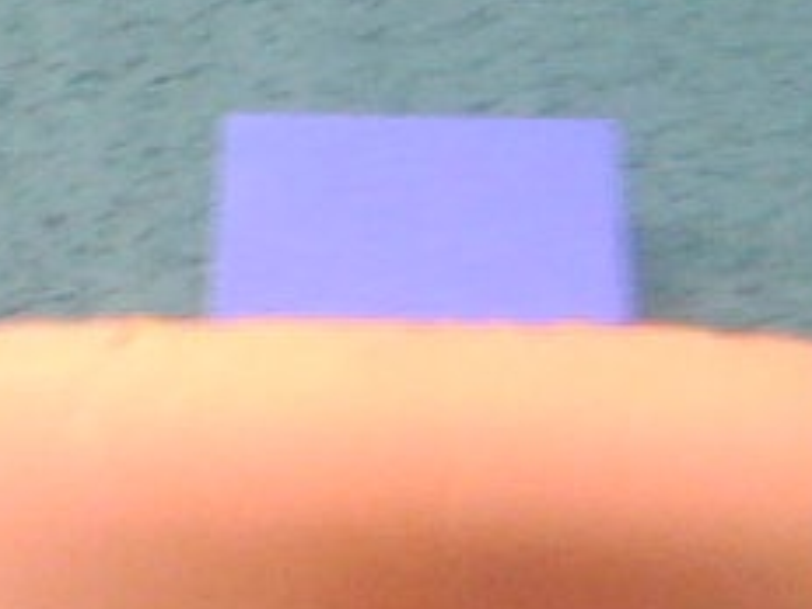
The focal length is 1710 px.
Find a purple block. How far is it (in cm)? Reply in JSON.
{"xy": [463, 222], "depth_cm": 25.2}
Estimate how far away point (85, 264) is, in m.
0.321
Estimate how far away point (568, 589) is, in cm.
9.6
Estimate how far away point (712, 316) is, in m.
0.311
